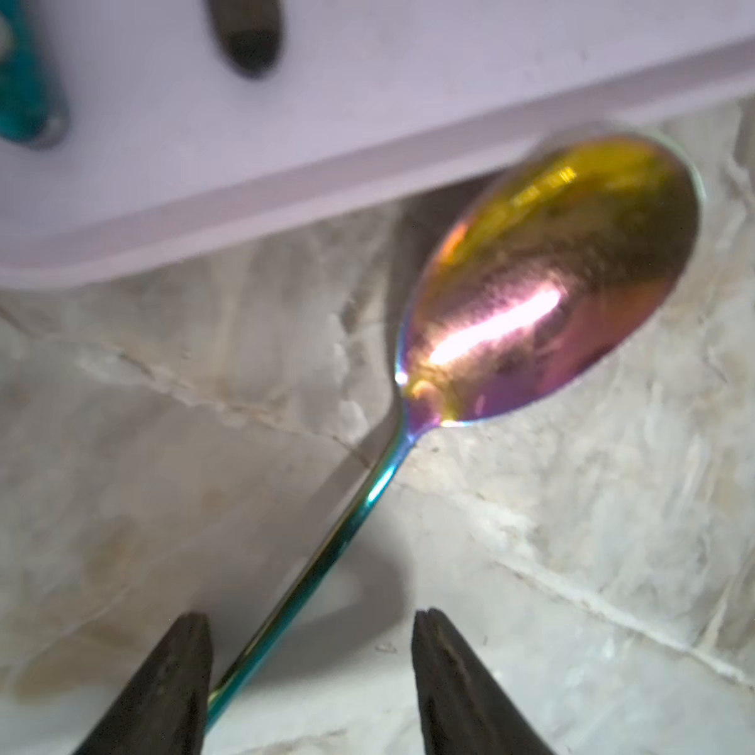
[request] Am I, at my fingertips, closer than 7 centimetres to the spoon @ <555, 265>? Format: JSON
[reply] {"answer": false}
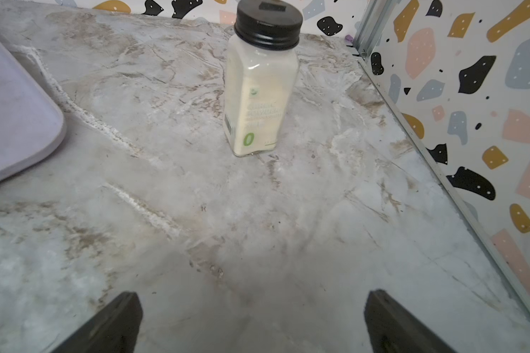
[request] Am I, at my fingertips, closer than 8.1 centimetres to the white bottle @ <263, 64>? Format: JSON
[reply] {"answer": false}
